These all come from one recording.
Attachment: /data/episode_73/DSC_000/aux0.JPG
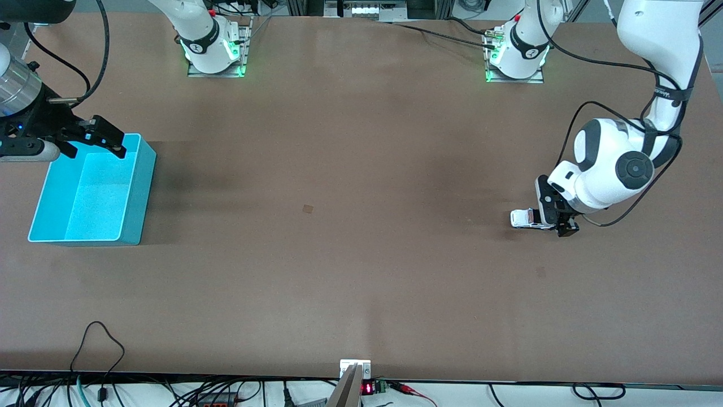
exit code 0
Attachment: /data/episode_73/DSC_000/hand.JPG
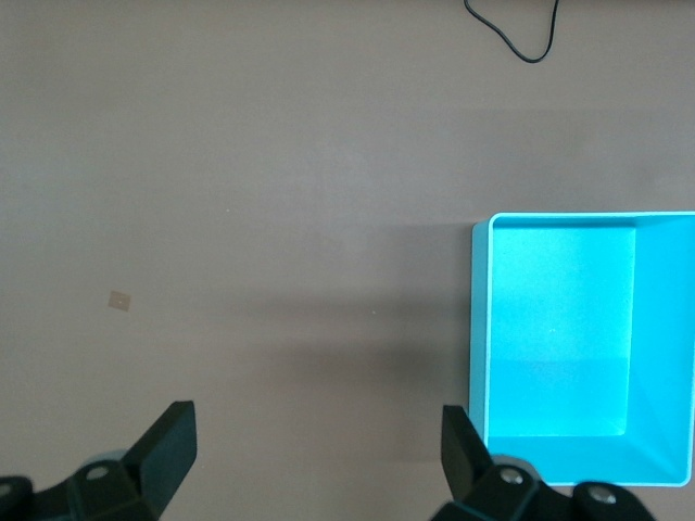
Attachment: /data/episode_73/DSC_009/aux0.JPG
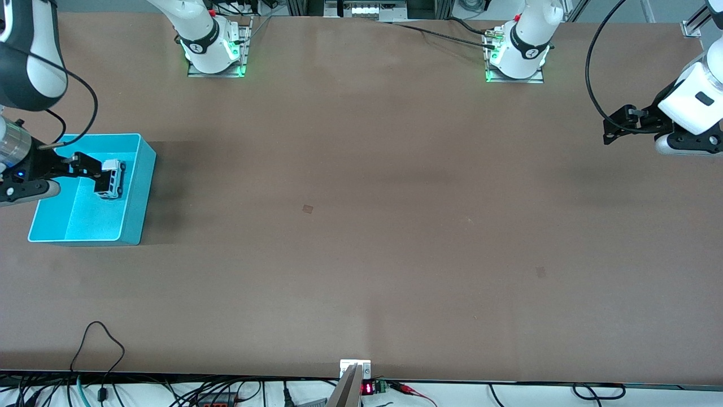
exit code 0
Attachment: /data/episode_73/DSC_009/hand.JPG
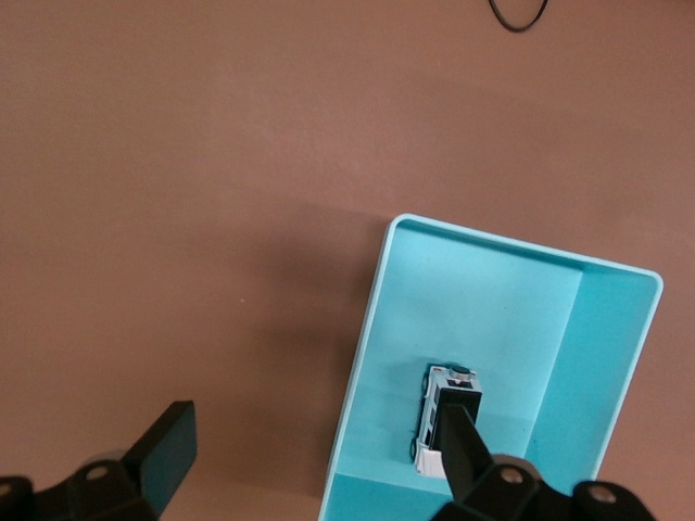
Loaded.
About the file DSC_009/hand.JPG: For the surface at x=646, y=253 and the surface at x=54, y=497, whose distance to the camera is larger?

It would be the surface at x=646, y=253.

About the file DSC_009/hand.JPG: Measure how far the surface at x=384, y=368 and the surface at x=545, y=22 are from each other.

roughly 39.6 cm

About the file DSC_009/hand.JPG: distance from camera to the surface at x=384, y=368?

It's 46.5 cm away.

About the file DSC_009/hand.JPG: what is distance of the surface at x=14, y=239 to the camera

It's roughly 43.5 cm from the lens.

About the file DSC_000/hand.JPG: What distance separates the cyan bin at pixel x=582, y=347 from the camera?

The camera is 57.4 cm from the cyan bin at pixel x=582, y=347.

